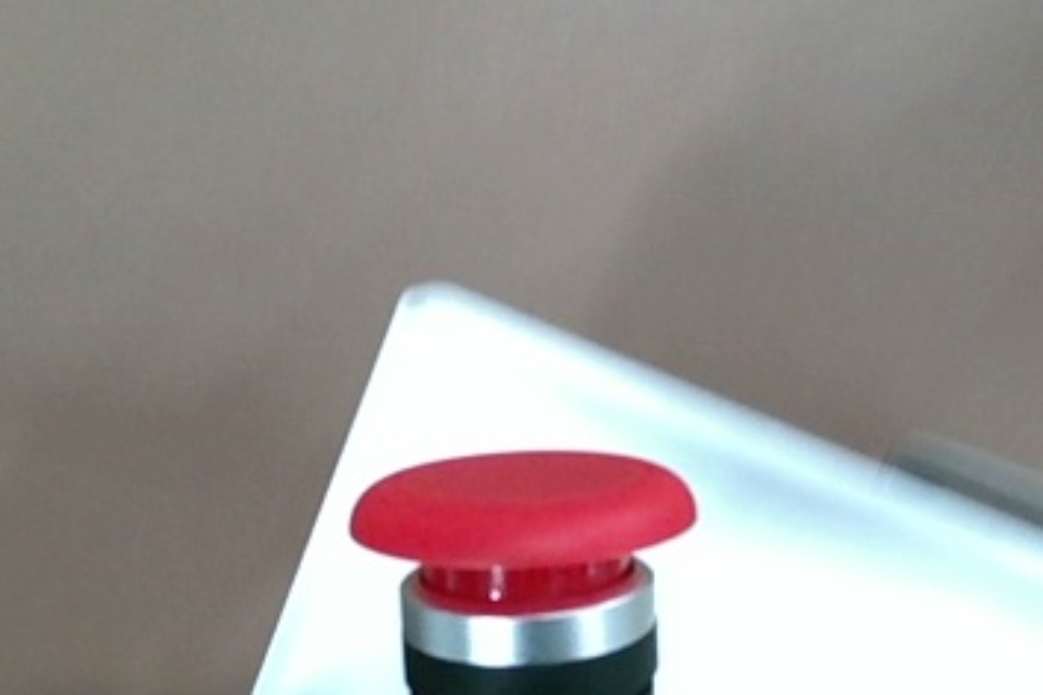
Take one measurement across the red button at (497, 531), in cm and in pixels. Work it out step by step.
Actual span ≈ 3.8 cm
Edges: (352, 531), (682, 531)
Apparent span = 682 - 352 = 330 px
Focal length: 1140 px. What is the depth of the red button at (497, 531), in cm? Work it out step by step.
Distance from the camera = focal length · actual span / apparent span = 1140 · 3.8 / 330 = 13.1 cm
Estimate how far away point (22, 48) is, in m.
0.384
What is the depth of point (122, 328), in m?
0.407
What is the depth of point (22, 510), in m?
0.418
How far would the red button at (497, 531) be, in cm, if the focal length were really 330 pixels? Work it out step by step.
Distance from the camera = focal length · actual span / apparent span = 330 · 3.8 / 330 = 3.8 cm
